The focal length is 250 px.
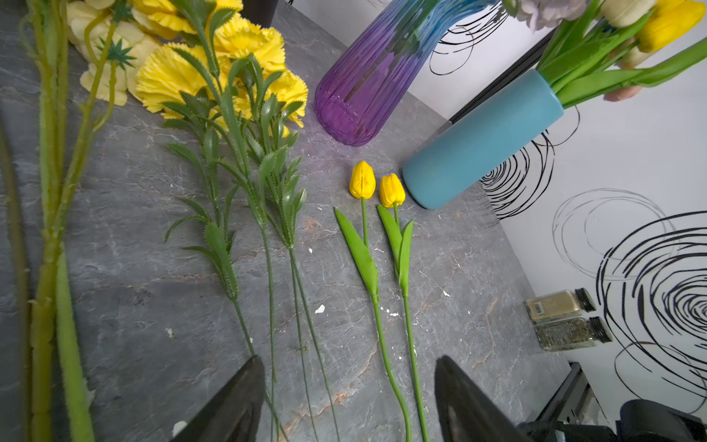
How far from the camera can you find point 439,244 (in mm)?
423

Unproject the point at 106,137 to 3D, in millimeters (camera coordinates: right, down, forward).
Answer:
(-177, -58, 178)

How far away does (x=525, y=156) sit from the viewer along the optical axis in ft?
2.356

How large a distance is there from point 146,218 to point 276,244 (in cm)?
9.5

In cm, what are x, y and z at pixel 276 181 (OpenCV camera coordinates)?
(-6.1, -3.2, 20.0)

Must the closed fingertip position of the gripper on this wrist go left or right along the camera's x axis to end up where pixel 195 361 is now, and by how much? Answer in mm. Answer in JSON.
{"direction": "left", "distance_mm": 98}

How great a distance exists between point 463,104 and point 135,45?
2.892 feet

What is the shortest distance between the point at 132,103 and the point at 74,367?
181mm

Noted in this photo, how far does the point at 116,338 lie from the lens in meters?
0.139

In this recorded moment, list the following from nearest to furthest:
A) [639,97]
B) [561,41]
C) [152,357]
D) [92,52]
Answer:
[152,357]
[92,52]
[561,41]
[639,97]

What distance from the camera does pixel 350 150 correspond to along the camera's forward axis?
374 millimetres

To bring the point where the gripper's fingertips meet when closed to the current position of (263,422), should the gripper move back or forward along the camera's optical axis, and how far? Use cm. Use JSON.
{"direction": "forward", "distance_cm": 6.9}

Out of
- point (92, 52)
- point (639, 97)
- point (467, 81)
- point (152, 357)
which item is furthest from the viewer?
point (467, 81)

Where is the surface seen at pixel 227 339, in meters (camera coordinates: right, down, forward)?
(-0.086, 0.075, 0.171)

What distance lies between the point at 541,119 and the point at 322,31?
428 mm

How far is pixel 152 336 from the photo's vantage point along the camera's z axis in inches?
5.84

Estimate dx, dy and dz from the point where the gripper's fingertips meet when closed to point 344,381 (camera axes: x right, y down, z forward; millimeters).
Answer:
(-6, 76, 116)

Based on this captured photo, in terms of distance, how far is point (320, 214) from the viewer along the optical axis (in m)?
0.278

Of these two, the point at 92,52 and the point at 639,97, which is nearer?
the point at 92,52

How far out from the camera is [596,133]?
607mm

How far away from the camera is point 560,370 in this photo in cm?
51.1

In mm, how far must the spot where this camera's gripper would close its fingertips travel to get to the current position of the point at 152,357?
128

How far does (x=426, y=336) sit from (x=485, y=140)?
0.256 metres

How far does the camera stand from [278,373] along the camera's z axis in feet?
0.597

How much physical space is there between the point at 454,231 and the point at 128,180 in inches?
18.54

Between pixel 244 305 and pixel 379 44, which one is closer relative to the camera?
pixel 244 305

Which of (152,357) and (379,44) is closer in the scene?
(152,357)
